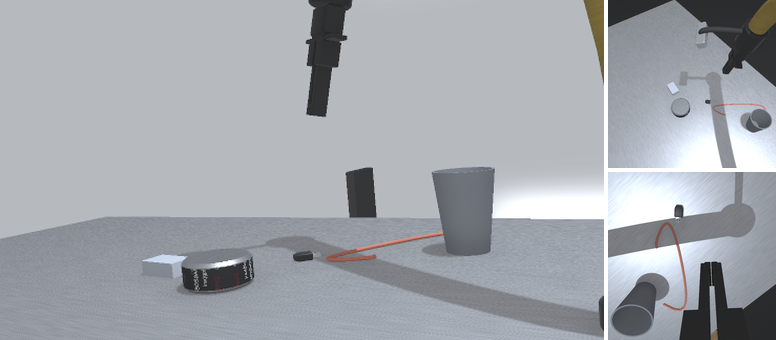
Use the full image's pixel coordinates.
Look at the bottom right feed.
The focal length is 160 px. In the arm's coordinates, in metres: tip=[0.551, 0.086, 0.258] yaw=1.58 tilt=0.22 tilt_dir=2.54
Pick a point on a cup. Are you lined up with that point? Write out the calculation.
Cup: pixel (635, 315)
Going straight down, the gripper lands at: (699, 234)
Gap right in the picture ≈ -0.163 m
Gap up in the picture ≈ -0.165 m
Picture right, in the arm's axes = (cos(yaw), sin(yaw)) = (cos(1.58), sin(1.58)) = (-0.009, 1.000)
Picture up, in the arm's axes = (-sin(yaw), cos(yaw)) = (-1.000, -0.009)
Move = gap right · picture right + gap up · picture up = -0.163 · (-0.009, 1.000) + (-0.165) · (-1.000, -0.009) = (0.166, -0.162) m
Goal = tip + move = (0.551, 0.086) + (0.166, -0.162) = (0.717, -0.076) m
Length of the move = √(0.166² + (-0.162)²) = 0.232 m
Lined up (within 0.02 m)? 0.232 ≥ 0.02, so no
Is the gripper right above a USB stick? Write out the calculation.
USB stick: pixel (678, 213)
Going straight down, the gripper lands at: (699, 234)
Gap right in the picture ≈ -0.042 m
Gap up in the picture ≈ 0.052 m
Picture right, in the arm's axes = (cos(yaw), sin(yaw)) = (cos(1.58), sin(1.58)) = (-0.009, 1.000)
Picture up, in the arm's axes = (-sin(yaw), cos(yaw)) = (-1.000, -0.009)
Move = gap right · picture right + gap up · picture up = -0.042 · (-0.009, 1.000) + 0.052 · (-1.000, -0.009) = (-0.052, -0.042) m
Goal = tip + move = (0.551, 0.086) + (-0.052, -0.042) = (0.499, 0.044) m
Length of the move = √((-0.052)² + (-0.042)²) = 0.067 m
Lined up (within 0.02 m)? 0.067 ≥ 0.02, so no
